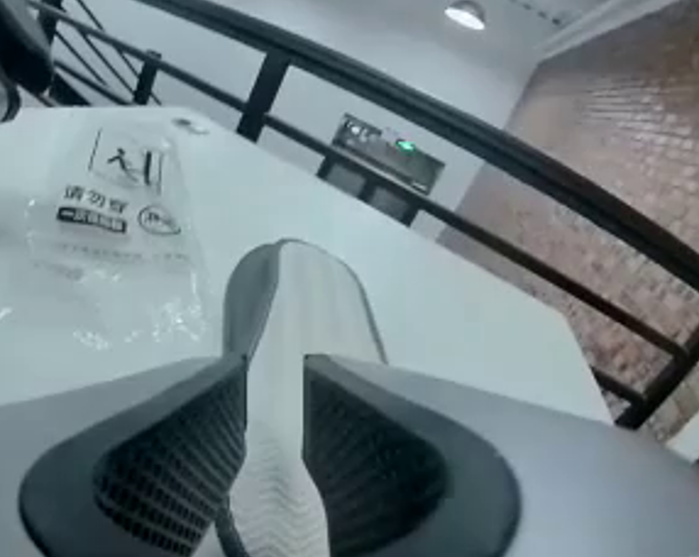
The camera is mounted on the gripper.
I'd like to know the distance between point (424, 294) and point (541, 54). Give it in m. A rough figure will do. Just the number.
5.8
Between point (431, 123) and point (477, 84), what's the distance, in m? A rough figure will do. Just the number.
5.1
Which has the larger distance to the camera, point (424, 294) or point (431, 123)?
point (431, 123)
